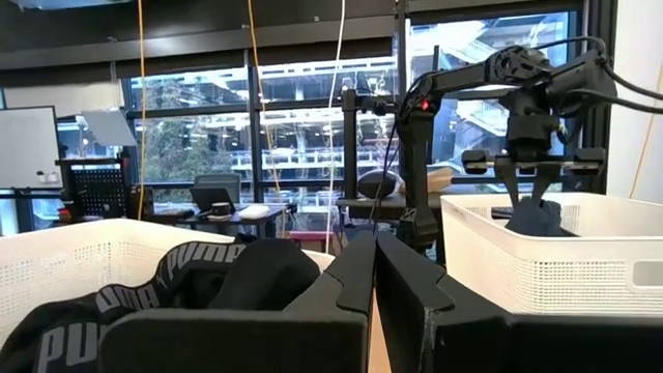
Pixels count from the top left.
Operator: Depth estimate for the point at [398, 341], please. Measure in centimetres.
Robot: 7.5 cm.
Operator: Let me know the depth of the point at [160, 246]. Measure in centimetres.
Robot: 38.0 cm.
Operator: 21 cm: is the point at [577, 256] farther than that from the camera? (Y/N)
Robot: Y.
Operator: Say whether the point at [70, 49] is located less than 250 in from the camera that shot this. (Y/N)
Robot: Y.
